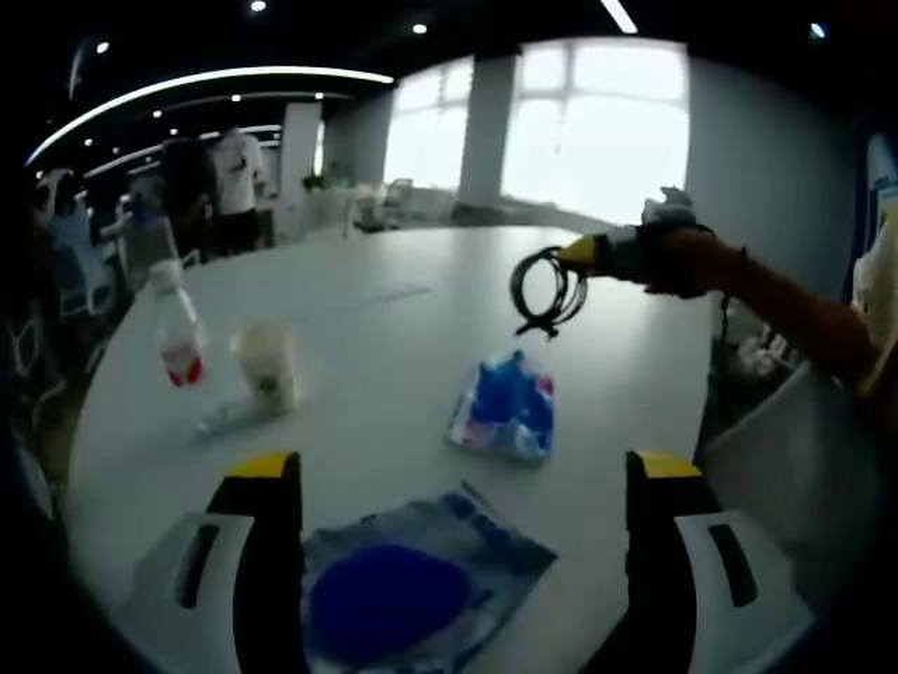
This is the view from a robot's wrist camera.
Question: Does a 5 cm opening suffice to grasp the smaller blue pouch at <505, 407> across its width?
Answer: No.

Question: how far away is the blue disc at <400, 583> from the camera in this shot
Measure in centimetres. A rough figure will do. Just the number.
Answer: 14

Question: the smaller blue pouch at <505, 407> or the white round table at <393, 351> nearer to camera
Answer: smaller blue pouch

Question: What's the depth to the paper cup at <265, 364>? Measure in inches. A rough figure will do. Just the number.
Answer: 9

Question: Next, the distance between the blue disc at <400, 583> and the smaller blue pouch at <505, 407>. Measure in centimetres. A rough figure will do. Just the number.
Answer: 20

